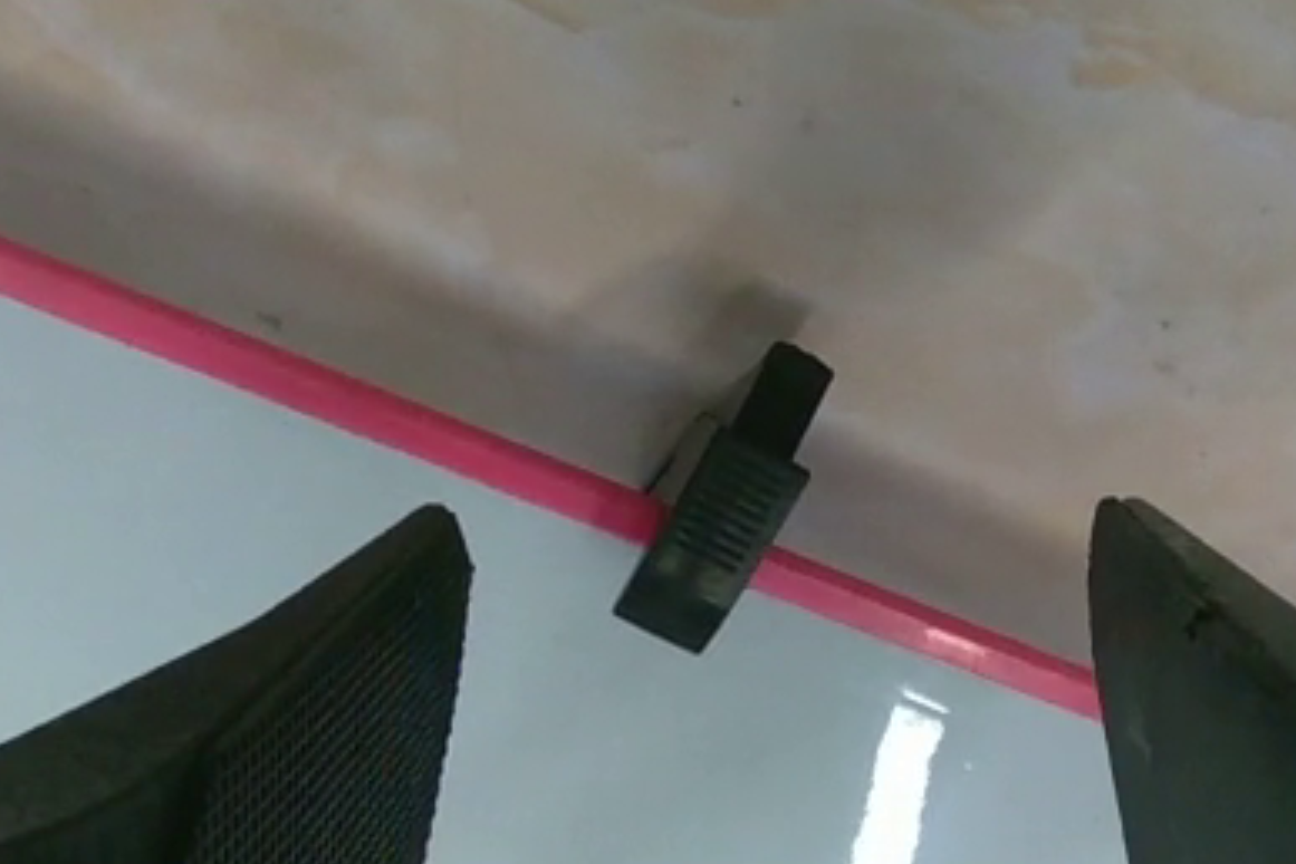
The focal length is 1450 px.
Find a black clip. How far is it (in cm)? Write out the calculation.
Position in the image: (718, 507)
Opposite edges: (645, 631), (805, 352)
Size in pixels = sqrt((805 - 645)^2 + (631 - 352)^2) = 322 px
Actual size ≈ 4.1 cm
Distance = focal length * actual size / size in pixels = 1450 * 4.1 / 322 = 18.5 cm
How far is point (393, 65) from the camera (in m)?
0.172
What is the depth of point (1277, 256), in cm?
16.4
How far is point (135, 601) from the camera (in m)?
0.188
